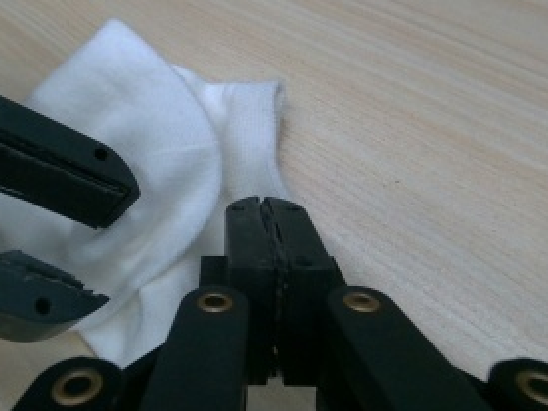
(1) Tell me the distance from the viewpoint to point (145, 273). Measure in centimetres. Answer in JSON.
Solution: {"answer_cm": 9.6}
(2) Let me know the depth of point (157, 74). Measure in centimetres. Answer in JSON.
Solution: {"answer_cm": 12.7}
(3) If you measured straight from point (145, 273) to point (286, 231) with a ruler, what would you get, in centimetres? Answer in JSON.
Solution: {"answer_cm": 3.6}
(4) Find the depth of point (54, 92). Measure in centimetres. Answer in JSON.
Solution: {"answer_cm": 14.0}
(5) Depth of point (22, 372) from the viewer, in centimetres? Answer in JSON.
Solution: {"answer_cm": 10.1}
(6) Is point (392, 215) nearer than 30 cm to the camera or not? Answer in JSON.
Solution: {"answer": true}
